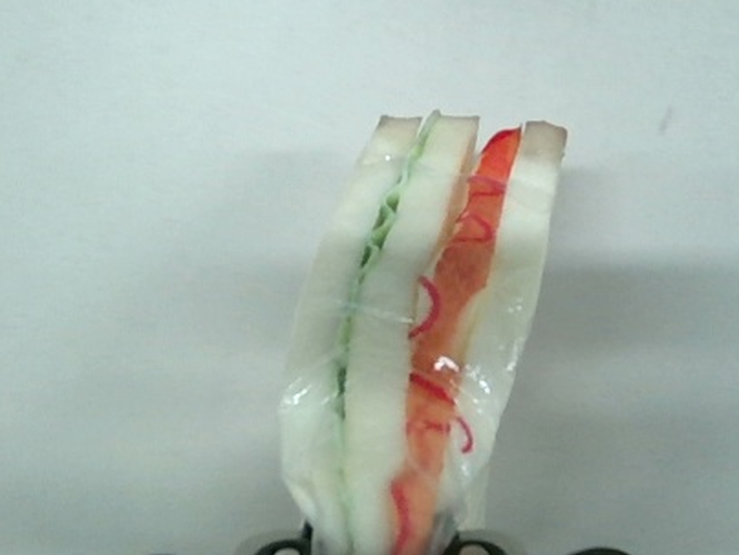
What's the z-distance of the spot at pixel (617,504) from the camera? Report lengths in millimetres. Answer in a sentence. Measured from the camera, the spot at pixel (617,504) is 248 mm away.
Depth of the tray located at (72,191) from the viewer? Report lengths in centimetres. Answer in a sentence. The depth of the tray located at (72,191) is 24.3 cm.
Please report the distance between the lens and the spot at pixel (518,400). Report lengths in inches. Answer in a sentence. The spot at pixel (518,400) lies at roughly 9.6 in from the camera.
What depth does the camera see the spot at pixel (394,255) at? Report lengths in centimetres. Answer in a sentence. The z-distance from the camera to the spot at pixel (394,255) is 13.6 cm.
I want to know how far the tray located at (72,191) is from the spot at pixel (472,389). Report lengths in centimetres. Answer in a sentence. The vector from the tray located at (72,191) to the spot at pixel (472,389) has a length of 17.2 cm.
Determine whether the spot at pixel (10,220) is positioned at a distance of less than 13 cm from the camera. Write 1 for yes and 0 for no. 0
